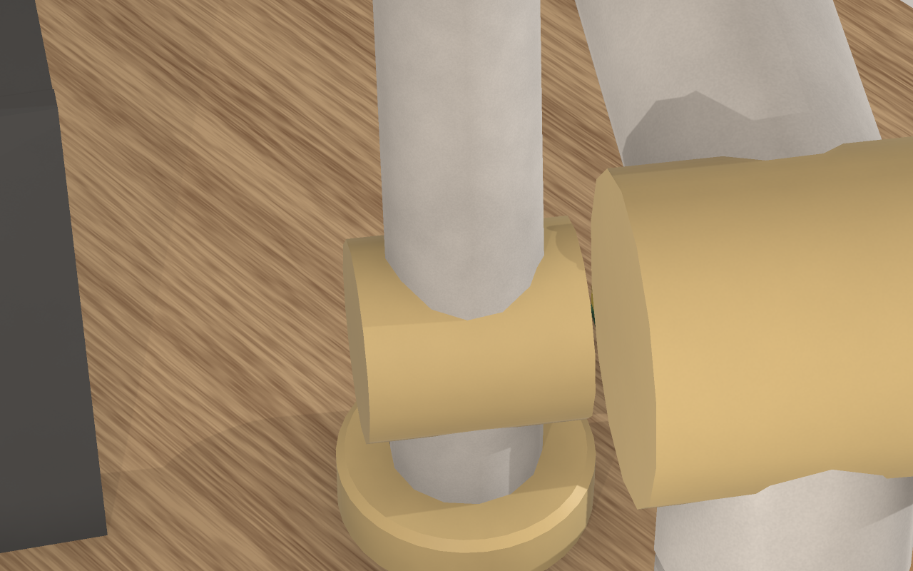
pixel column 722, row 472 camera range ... 821mm.
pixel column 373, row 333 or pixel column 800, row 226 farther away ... Pixel column 373, row 333.
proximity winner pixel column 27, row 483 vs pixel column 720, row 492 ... Pixel column 720, row 492.
